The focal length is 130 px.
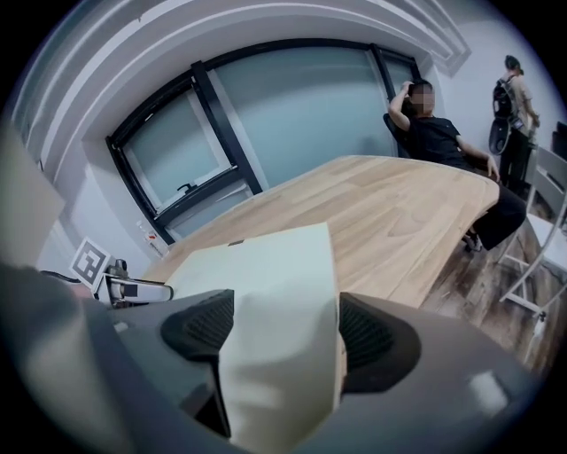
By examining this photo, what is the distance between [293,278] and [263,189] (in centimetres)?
106.1

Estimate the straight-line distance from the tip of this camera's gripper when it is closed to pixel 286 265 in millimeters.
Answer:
25

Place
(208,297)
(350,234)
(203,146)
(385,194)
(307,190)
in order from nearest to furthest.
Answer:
(208,297), (350,234), (385,194), (307,190), (203,146)

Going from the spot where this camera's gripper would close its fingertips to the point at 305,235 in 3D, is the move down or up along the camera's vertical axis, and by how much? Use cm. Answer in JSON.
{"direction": "up", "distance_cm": 4.4}

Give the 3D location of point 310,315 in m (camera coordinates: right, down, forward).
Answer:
(0.019, 0.063, 0.085)

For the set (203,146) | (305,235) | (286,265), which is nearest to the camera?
(286,265)

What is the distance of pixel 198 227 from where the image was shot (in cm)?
107.8

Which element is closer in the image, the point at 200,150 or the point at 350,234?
the point at 350,234

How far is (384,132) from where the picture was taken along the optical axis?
1084 mm

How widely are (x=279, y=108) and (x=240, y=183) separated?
67.6 centimetres

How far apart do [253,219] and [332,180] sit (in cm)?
32.8

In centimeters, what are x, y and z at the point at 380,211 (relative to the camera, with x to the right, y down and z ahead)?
(20.2, -3.2, 24.4)

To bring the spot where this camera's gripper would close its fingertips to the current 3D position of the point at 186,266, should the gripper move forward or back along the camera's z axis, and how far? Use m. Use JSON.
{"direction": "forward", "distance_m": 0.080}

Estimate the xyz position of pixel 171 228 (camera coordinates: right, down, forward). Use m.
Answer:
(-1.020, 0.013, 1.007)

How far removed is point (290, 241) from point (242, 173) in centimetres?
91.1

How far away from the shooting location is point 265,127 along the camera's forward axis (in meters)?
0.882

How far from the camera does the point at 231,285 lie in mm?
125

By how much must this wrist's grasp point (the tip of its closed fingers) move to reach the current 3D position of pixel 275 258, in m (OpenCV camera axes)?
(-0.002, -0.021, 0.026)

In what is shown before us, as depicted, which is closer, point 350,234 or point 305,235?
point 305,235

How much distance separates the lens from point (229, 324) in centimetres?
7.6

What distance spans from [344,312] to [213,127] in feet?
3.842

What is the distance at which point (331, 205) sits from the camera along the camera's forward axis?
0.336 m

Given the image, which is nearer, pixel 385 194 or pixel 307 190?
pixel 385 194

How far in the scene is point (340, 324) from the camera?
0.073 meters

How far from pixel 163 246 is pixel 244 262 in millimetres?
726

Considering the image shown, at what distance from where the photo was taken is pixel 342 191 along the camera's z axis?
0.378m

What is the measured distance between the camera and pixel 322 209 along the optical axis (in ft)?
1.103
